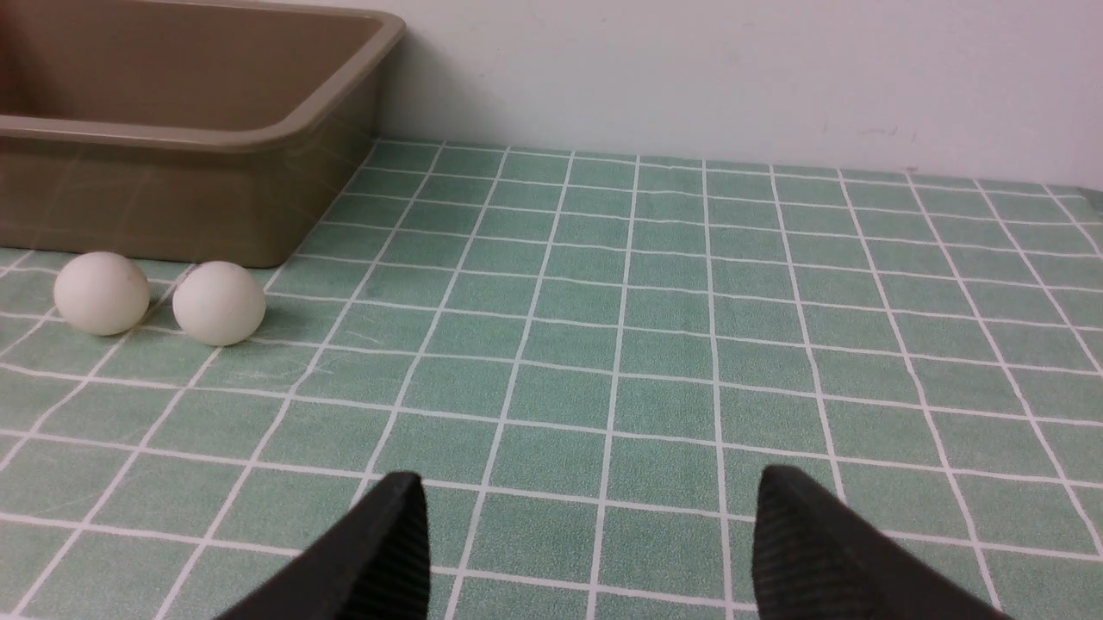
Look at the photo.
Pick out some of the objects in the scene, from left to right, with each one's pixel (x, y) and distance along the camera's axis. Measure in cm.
- white ball: [98, 293], 36.1 cm
- brown bin: [154, 129], 35.9 cm
- white ball: [219, 303], 35.6 cm

